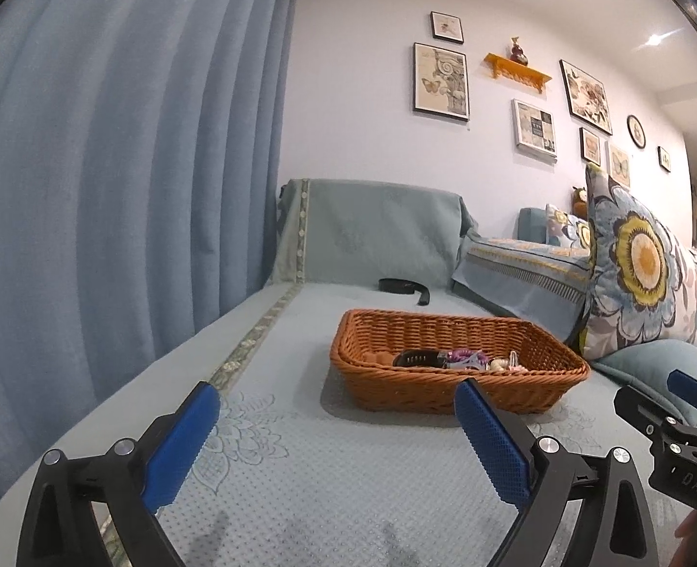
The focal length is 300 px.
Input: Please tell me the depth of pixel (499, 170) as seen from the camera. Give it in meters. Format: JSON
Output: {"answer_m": 1.37}
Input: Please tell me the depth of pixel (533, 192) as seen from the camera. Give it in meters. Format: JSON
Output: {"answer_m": 1.39}
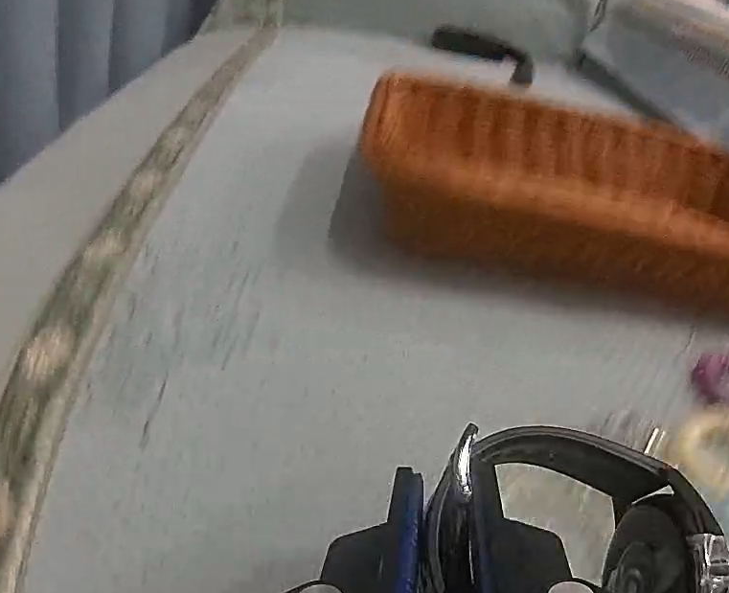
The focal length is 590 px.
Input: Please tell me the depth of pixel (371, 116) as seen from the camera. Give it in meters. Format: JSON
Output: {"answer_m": 0.31}
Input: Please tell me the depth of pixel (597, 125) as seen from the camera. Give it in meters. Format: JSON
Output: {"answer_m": 0.41}
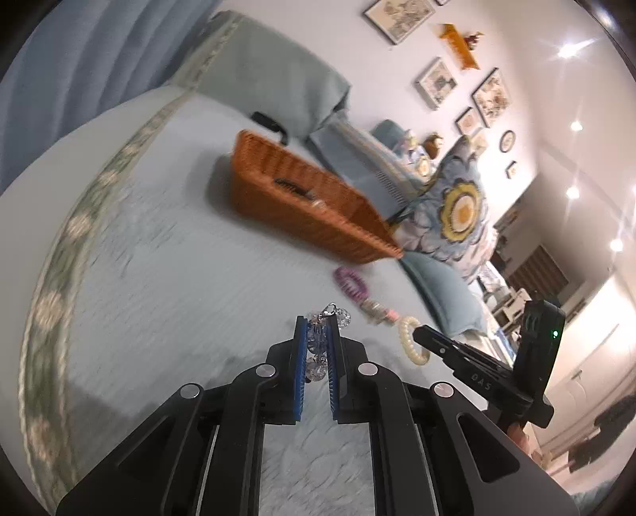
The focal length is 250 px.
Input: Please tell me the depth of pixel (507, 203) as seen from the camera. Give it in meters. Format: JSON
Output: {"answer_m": 2.67}
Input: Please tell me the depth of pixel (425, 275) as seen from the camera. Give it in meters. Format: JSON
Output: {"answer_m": 0.58}
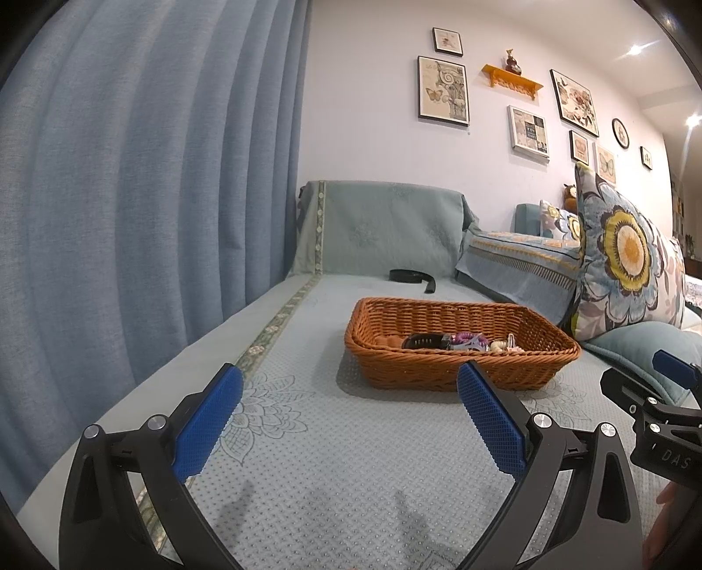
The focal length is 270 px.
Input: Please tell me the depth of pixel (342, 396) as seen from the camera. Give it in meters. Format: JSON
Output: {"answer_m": 0.28}
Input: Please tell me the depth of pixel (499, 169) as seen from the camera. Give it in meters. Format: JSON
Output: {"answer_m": 1.29}
